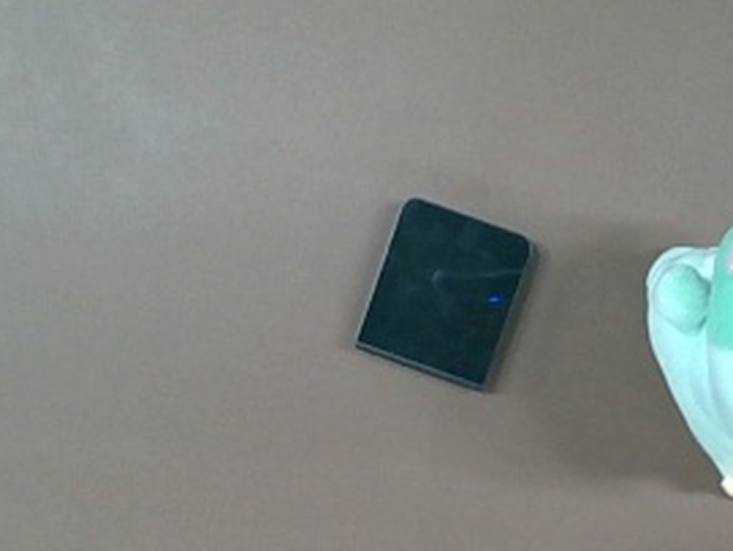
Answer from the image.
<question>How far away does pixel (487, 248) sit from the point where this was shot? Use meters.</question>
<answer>The depth is 0.561 m.</answer>
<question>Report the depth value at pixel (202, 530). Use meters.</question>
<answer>Depth: 0.582 m.</answer>
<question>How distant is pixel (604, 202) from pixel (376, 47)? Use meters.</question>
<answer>Roughly 0.144 m.</answer>
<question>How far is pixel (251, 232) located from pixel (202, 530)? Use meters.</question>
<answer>Estimated: 0.167 m.</answer>
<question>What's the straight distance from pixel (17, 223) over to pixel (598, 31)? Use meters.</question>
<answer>Straight line: 0.326 m.</answer>
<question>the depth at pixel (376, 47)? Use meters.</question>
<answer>0.572 m from the camera.</answer>
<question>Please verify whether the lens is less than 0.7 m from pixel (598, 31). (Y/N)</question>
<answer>Y</answer>
